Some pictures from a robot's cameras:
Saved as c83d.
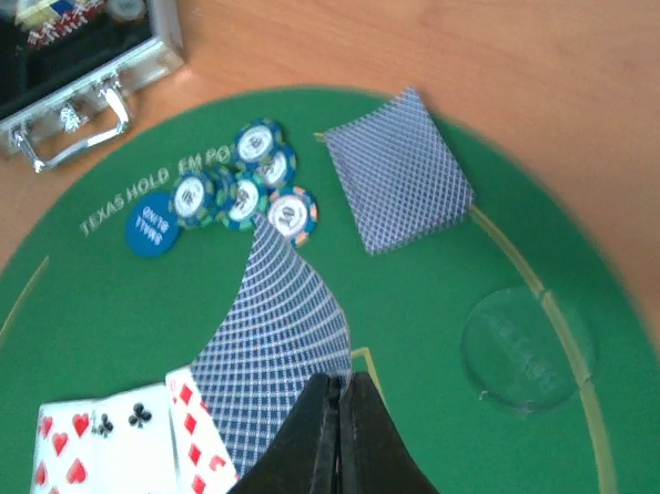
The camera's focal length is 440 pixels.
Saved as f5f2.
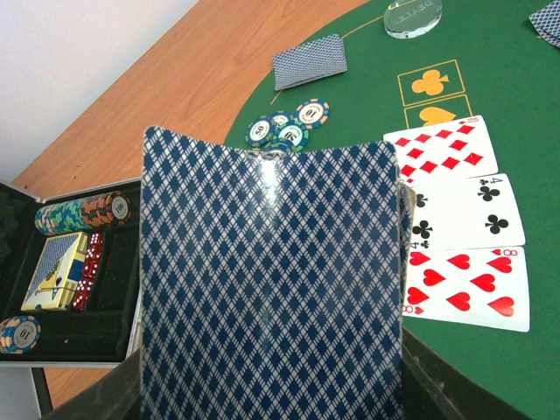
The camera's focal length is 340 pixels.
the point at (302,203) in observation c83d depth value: 282 mm
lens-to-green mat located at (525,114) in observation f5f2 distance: 287 mm
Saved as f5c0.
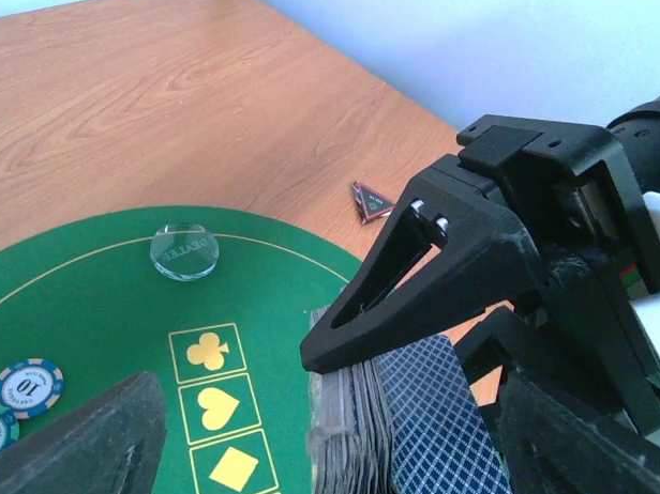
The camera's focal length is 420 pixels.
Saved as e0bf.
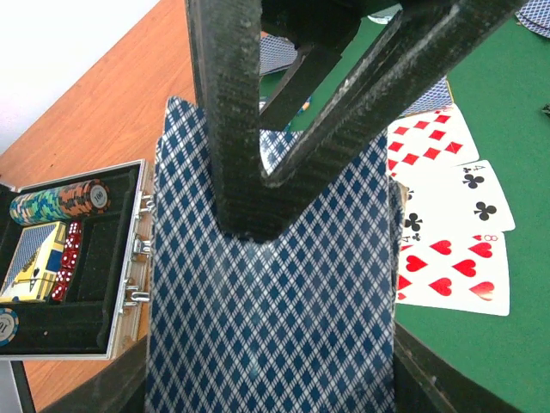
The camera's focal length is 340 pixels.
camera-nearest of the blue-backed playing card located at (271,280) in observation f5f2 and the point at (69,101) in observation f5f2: The blue-backed playing card located at (271,280) in observation f5f2
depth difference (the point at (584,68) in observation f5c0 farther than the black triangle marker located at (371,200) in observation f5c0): 136 mm
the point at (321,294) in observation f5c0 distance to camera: 418 mm
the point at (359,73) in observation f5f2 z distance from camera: 376 mm
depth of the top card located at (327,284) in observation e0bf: 72 mm
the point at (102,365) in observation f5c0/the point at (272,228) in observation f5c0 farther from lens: The point at (272,228) in observation f5c0
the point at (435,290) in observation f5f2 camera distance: 254 mm
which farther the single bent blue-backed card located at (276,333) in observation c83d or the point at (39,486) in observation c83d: The point at (39,486) in observation c83d
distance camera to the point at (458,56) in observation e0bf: 64 mm
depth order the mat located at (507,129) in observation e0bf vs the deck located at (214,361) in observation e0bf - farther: The mat
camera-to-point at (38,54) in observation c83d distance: 408 mm
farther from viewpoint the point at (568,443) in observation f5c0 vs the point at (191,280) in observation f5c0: The point at (191,280) in observation f5c0
